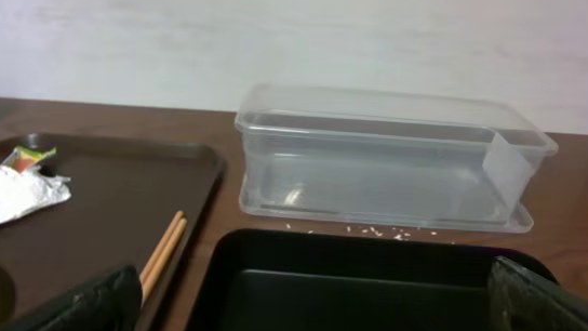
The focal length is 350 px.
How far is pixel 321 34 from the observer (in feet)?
1.80

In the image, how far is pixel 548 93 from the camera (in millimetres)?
576

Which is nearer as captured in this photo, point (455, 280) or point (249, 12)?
point (455, 280)

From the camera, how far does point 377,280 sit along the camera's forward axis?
0.31 metres

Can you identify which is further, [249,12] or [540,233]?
[249,12]

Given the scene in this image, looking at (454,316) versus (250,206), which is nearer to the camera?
(454,316)

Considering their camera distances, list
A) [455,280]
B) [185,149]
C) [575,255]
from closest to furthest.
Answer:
[455,280] < [575,255] < [185,149]

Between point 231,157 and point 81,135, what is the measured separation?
21.4 cm

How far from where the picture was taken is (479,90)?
1.903 ft

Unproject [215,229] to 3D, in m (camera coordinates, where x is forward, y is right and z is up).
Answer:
(0.359, -0.079, -0.065)

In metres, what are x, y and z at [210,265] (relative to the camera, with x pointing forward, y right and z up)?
(0.273, -0.064, -0.077)

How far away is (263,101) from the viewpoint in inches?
15.86

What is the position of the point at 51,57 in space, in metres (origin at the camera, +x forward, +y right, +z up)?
(0.595, -0.406, 0.180)

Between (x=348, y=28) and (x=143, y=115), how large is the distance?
0.37m

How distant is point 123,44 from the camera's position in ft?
1.89

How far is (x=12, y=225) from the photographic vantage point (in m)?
0.35

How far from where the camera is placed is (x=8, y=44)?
1.927 feet

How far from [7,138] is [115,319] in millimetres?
522

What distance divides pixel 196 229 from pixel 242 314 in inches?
4.42

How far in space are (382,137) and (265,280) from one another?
0.549 feet

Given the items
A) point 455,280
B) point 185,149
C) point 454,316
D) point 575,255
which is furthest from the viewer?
point 185,149

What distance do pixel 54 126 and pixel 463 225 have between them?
0.59 metres

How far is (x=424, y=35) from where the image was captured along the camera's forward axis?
53.9 centimetres
